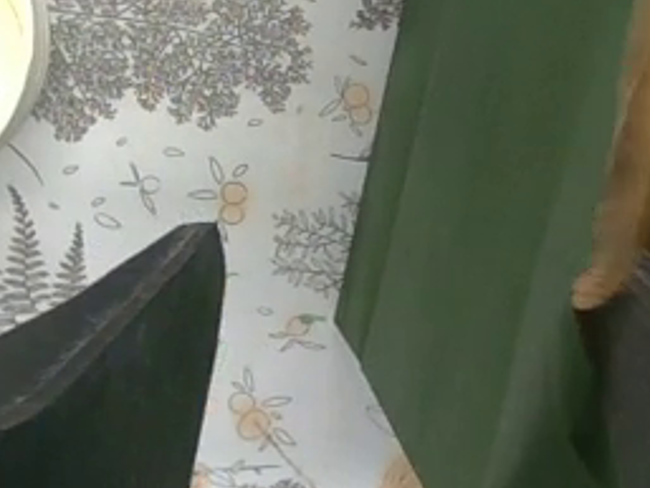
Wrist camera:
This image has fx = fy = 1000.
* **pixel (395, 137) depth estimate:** 0.342 meters
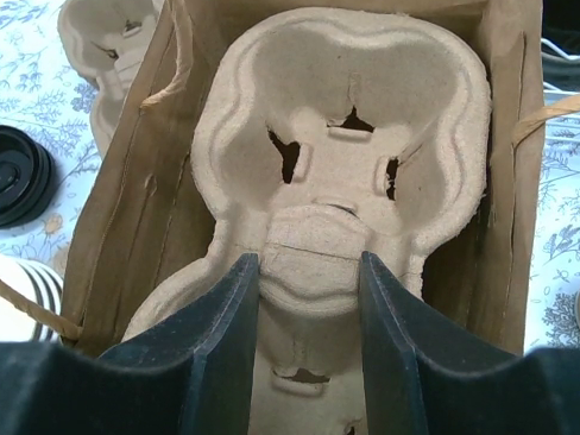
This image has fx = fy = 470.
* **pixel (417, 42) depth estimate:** 0.180 meters
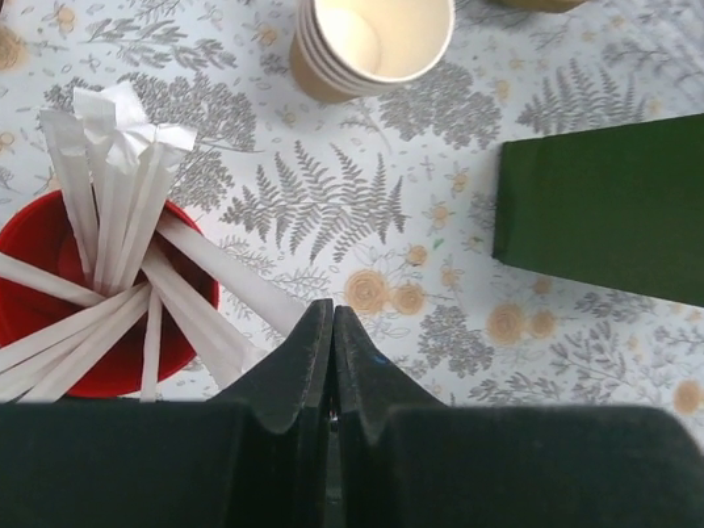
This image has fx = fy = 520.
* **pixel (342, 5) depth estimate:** 0.366 meters
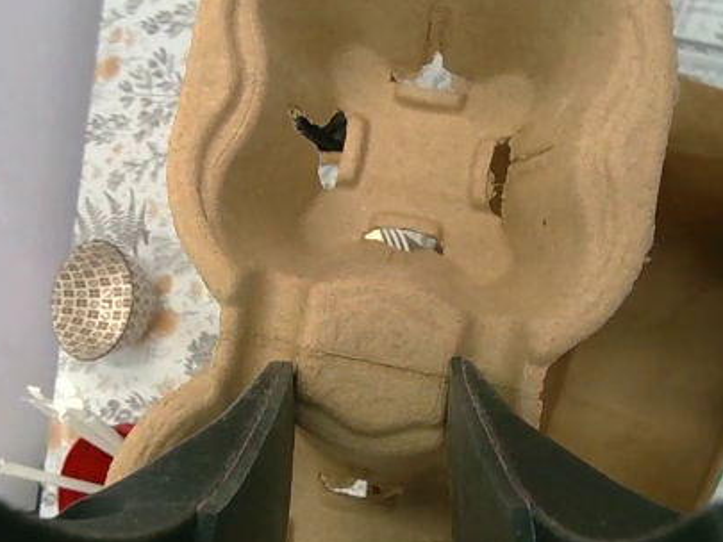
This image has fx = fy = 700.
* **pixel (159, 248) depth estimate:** 0.727 meters
